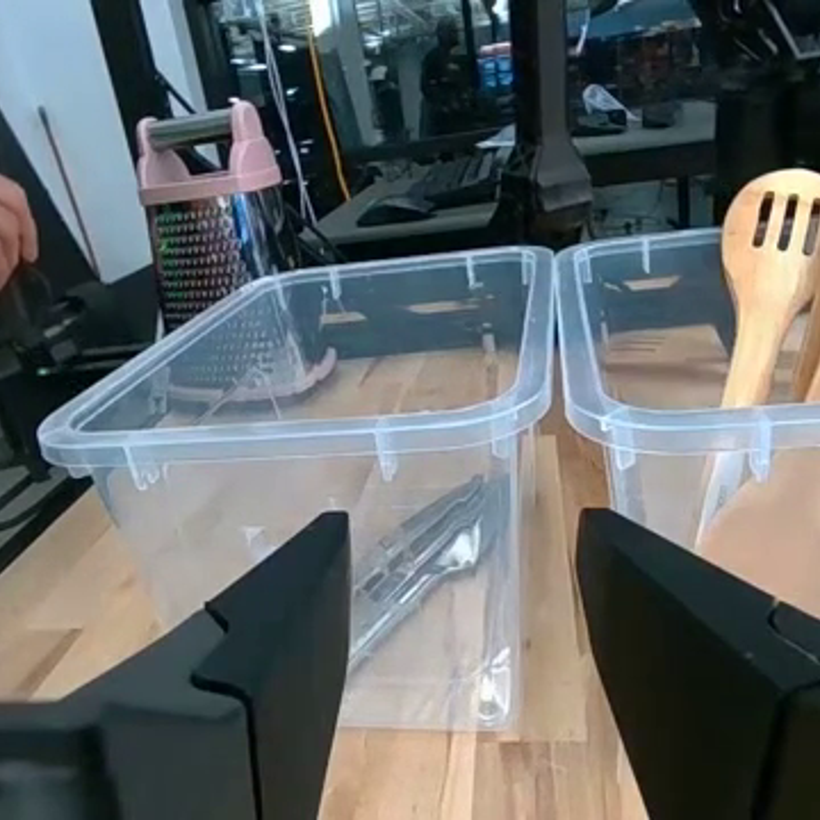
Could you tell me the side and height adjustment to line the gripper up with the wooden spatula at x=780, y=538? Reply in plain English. That's 9.7 cm right and 5.0 cm down.
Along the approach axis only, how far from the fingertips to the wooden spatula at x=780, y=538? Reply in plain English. The wooden spatula at x=780, y=538 is 8.5 cm ahead.
